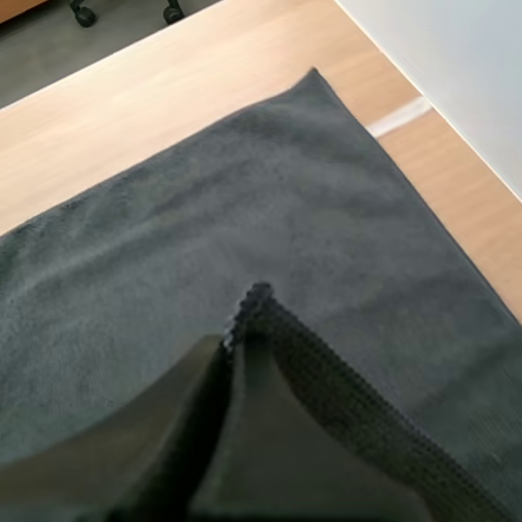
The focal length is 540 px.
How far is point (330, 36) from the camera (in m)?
0.421
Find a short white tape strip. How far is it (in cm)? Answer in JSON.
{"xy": [418, 107], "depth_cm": 36.1}
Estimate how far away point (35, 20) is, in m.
1.888
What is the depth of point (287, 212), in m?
0.336
